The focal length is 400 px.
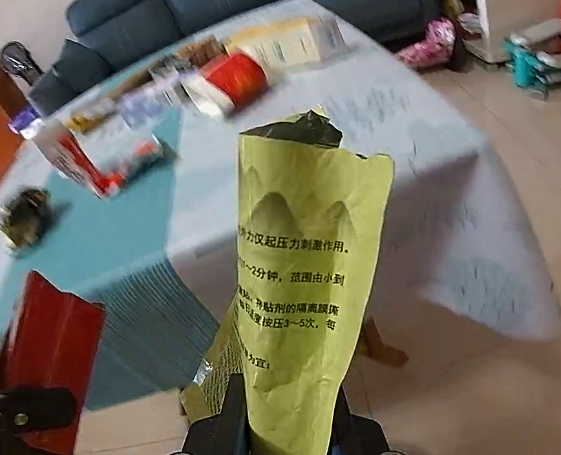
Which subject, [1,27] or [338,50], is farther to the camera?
[1,27]

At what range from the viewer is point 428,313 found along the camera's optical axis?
35.11 inches

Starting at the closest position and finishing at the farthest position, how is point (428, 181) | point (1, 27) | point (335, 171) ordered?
point (335, 171), point (428, 181), point (1, 27)

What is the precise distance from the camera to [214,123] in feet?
1.371

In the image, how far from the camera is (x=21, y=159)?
665 mm

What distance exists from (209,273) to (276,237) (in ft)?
0.782

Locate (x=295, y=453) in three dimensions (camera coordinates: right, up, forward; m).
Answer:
(0.004, -0.057, 0.089)

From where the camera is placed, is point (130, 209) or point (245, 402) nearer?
point (245, 402)

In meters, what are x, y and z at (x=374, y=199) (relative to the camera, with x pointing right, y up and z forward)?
(0.019, 0.006, 0.080)

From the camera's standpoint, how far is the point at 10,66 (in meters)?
2.172

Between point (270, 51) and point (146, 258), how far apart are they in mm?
299

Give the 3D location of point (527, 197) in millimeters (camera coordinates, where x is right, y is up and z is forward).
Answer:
(724, 113, 1013)

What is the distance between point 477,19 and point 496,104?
55.5 centimetres

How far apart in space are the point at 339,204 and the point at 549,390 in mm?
876

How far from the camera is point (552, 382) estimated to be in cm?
66.4

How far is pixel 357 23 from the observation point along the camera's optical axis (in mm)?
1664

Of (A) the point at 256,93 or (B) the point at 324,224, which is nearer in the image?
(B) the point at 324,224

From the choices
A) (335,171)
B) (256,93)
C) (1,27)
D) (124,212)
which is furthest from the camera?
(1,27)

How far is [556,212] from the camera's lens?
94.7cm

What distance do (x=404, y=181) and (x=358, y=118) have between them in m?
0.091

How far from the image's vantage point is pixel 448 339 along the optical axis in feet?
2.723

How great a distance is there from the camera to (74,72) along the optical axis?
73.05 inches

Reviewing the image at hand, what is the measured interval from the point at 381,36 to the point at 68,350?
6.290 ft
